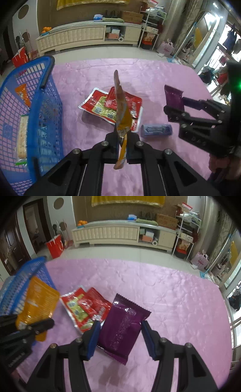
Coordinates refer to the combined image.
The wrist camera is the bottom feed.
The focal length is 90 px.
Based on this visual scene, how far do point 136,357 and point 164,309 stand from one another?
137 millimetres

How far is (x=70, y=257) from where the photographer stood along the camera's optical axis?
1.170m

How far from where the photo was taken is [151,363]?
14.9cm

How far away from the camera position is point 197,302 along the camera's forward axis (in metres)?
0.221

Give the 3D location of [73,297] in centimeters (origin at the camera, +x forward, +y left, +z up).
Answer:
(23.8, 13.7, 0.3)

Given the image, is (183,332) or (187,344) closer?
(187,344)

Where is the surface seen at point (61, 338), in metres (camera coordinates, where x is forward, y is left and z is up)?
(0.176, 0.145, -0.099)

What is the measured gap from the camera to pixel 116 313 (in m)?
0.122

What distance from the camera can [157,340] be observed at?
77 mm

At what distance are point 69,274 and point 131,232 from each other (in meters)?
1.214

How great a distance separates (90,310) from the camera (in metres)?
0.219

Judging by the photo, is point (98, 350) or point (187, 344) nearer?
point (187, 344)

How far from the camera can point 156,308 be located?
22.4 centimetres

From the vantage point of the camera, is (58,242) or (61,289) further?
(58,242)

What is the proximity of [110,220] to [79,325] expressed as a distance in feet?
5.513

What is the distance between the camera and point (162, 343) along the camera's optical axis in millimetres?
69

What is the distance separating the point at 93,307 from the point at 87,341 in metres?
0.152

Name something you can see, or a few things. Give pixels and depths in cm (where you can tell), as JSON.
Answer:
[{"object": "low cabinet", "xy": [120, 235], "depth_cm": 114.7}, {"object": "pink cloth", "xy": [165, 286], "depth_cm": 26.4}, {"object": "red bag", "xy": [55, 245], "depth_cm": 104.8}, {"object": "blue basket", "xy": [22, 277]}, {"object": "purple packet", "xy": [123, 324], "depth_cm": 11.6}]
